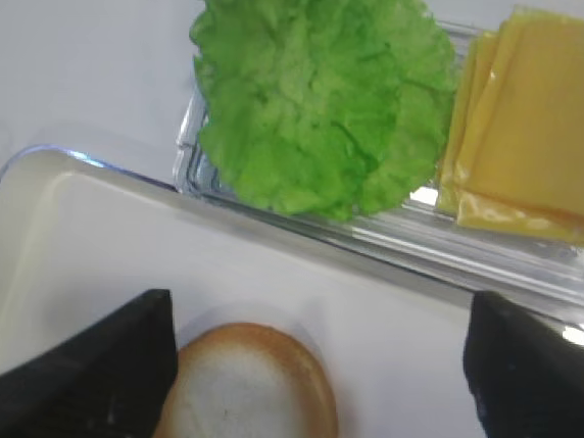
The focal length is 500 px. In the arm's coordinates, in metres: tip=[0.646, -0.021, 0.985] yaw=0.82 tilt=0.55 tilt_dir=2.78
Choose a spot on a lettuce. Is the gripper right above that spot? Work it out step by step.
Lettuce: at (327, 90)
Spot straight below the gripper: (379, 307)
Gap right in the picture ≈ -0.018 m
Gap up in the picture ≈ 0.100 m
Picture right, in the arm's axes = (cos(yaw), sin(yaw)) = (cos(0.82), sin(0.82)) = (0.682, 0.731)
Picture up, in the arm's axes = (-sin(yaw), cos(yaw)) = (-0.731, 0.682)
Move = gap right × picture right + gap up × picture up = -0.018 × (0.682, 0.731) + 0.100 × (-0.731, 0.682) = (-0.085, 0.055) m
Goal = tip + move = (0.646, -0.021) + (-0.085, 0.055) = (0.561, 0.034) m
Distance to move = √((-0.085)² + 0.055²) = 0.101 m
Lined up (within 0.02 m)? 0.101 ≥ 0.02, so no
